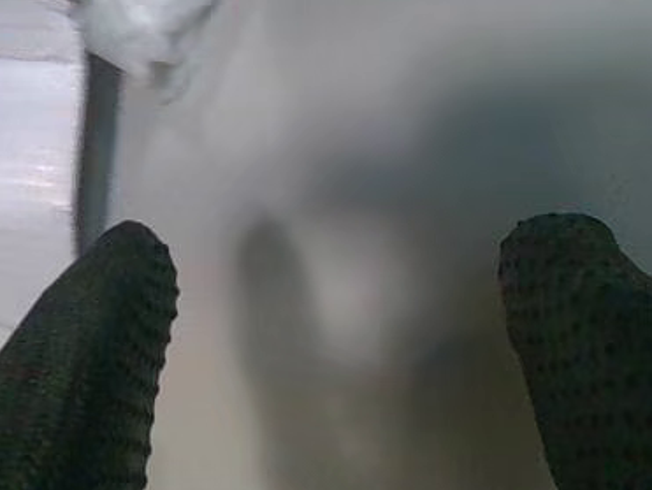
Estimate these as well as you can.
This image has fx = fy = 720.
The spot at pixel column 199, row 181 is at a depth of 17.0 centimetres.
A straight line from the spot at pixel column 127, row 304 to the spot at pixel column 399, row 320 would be 6.9 centimetres long.
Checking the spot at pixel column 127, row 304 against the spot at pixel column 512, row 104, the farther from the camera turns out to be the spot at pixel column 512, row 104.
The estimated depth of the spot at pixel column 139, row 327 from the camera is 8.0 centimetres.
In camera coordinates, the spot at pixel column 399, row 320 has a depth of 13.7 centimetres.
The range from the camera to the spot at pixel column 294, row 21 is 15.6 centimetres.
